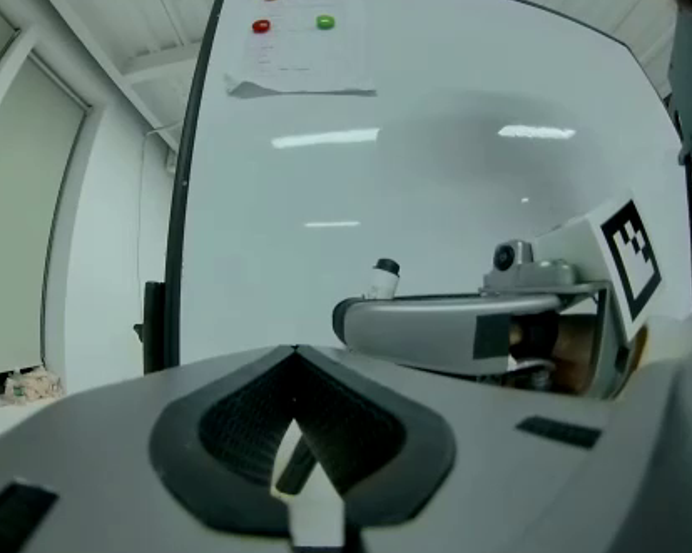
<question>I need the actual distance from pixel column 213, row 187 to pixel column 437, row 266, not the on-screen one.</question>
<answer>It comes to 24.6 cm.</answer>
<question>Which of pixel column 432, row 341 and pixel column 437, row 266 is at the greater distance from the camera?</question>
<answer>Pixel column 437, row 266 is the more distant one.</answer>
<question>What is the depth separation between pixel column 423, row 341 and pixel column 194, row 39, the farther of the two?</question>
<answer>Estimated 89.3 cm.</answer>
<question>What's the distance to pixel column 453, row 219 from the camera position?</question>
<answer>It's about 24.8 cm away.</answer>
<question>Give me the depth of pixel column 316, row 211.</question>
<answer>It's 24.4 cm away.</answer>
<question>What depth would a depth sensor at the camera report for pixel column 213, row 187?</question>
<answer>About 23.5 cm from the camera.</answer>
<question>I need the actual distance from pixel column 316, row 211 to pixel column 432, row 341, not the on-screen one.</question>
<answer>Around 17.8 cm, point to point.</answer>
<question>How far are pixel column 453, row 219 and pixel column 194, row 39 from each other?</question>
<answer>It's about 197.1 cm.</answer>
